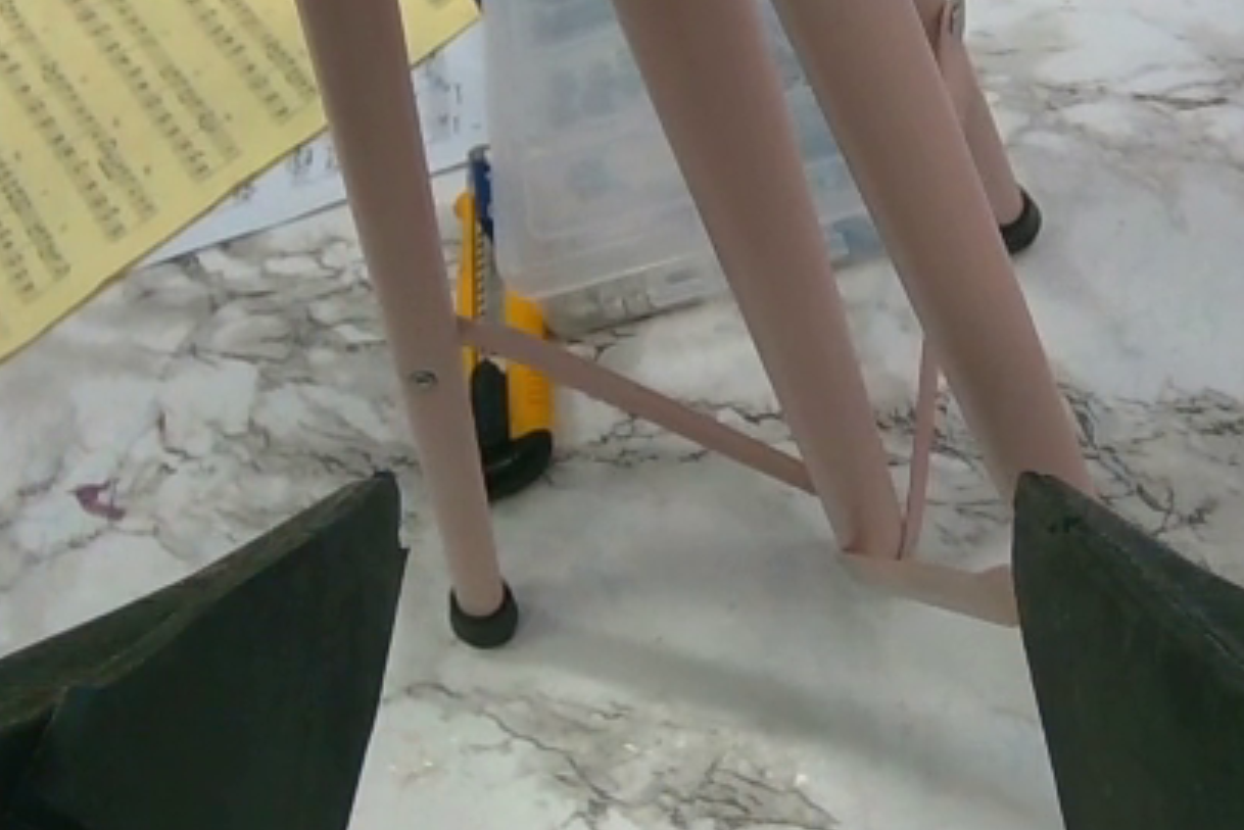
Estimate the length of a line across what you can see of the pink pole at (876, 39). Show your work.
Actual size ≈ 1.2 cm
Opposite edges: (807, 69), (917, 22)
Size in the image = √((917 − 807)² + (69 − 22)²) = 120 px
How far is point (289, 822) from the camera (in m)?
0.11
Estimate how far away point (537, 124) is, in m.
0.47
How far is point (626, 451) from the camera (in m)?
0.39
